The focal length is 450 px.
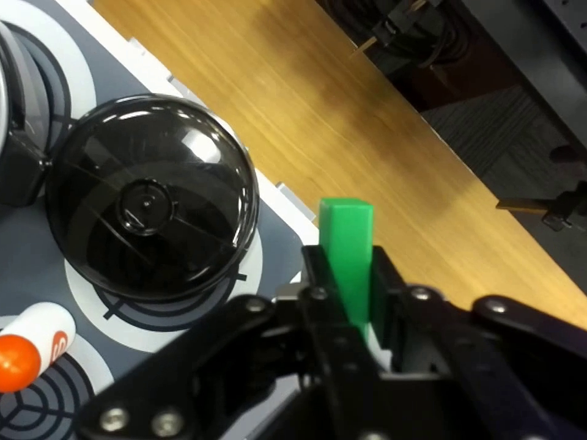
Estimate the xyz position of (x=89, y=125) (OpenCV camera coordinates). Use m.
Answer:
(-0.112, -0.052, 0.240)

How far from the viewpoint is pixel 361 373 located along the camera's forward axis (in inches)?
3.53

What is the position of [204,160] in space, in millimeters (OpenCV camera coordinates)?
(-50, -34, 249)

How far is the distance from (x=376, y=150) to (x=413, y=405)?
73.6cm

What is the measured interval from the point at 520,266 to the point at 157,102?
81.0cm

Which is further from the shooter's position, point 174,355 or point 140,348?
point 140,348

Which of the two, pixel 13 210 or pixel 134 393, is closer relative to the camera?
pixel 134 393

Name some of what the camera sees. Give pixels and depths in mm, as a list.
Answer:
- burner (21, 409): 269 mm
- block (347, 229): 169 mm
- lid (149, 202): 232 mm
- salt (27, 348): 214 mm

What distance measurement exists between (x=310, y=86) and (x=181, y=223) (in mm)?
572

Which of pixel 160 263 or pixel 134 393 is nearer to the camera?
pixel 134 393

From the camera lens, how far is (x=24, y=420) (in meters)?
0.270

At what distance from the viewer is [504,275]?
2.837 feet

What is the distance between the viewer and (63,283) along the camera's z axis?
0.860 ft

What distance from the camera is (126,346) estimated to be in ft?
0.893

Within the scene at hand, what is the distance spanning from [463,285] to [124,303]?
2.385 ft

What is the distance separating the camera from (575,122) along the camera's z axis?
414 mm

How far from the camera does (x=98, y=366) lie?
27.1cm

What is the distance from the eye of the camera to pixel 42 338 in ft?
0.743
